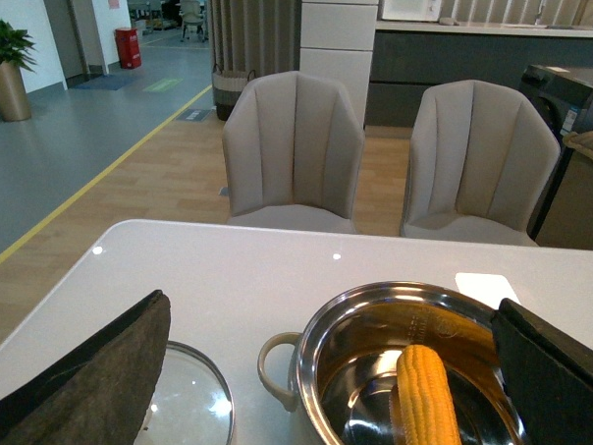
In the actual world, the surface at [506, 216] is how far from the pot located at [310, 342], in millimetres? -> 1218 millimetres
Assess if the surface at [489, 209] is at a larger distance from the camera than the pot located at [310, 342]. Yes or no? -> yes
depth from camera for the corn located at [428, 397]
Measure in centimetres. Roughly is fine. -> 33 centimetres
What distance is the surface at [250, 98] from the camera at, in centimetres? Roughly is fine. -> 128 centimetres
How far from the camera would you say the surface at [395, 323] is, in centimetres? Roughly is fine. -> 44 centimetres
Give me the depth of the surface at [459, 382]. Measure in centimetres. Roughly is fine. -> 43 centimetres
